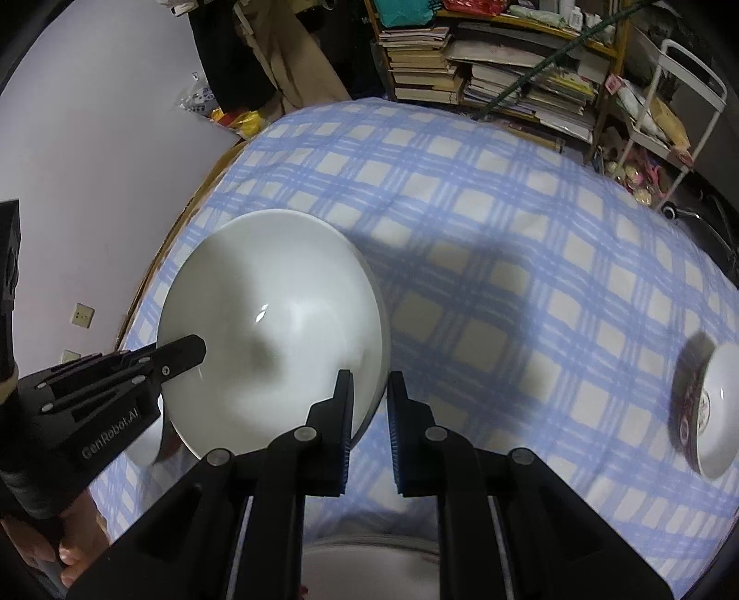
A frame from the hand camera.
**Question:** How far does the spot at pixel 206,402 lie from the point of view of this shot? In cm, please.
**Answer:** 14.7 centimetres

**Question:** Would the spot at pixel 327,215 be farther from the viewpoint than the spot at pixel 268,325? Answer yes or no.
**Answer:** yes

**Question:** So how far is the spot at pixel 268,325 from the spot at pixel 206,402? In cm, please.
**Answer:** 6.5 centimetres

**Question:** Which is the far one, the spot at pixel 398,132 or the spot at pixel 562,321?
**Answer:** the spot at pixel 398,132

